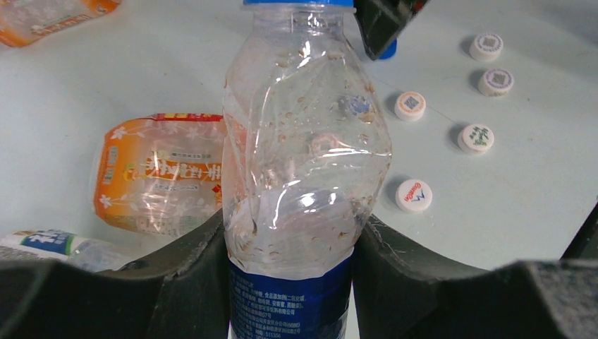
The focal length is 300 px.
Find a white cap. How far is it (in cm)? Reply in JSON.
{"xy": [414, 192], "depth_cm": 27.8}
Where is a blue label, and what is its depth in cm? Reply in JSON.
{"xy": [283, 308], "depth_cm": 9.3}
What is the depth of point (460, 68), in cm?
32.8
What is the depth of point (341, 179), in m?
0.09
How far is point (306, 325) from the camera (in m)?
0.10
